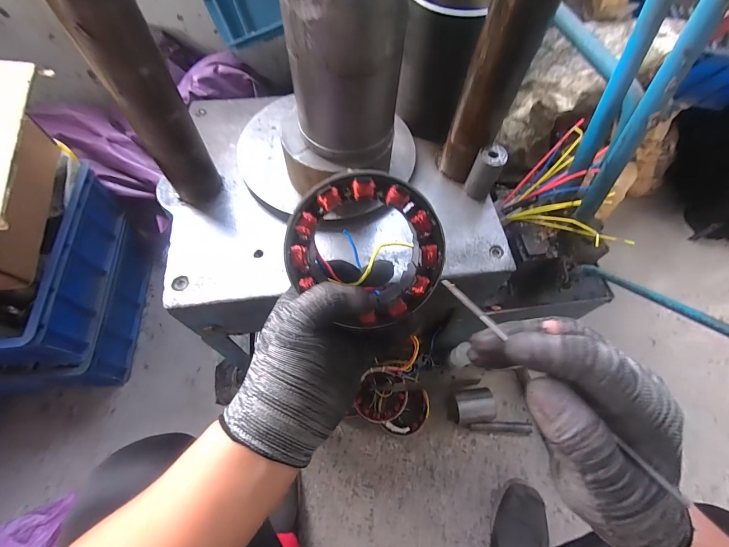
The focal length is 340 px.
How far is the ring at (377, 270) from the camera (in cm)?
25.6
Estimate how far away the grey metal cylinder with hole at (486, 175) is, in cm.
48.6
